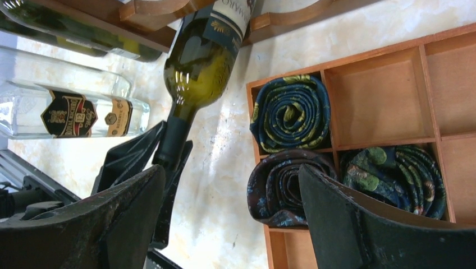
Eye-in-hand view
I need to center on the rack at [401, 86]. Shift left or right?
right

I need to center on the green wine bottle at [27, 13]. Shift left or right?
left

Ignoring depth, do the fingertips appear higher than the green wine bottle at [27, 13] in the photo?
no

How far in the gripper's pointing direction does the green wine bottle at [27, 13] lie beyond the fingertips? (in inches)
around 7.9 inches

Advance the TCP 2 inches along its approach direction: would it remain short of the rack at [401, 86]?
yes

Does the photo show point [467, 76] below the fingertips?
no

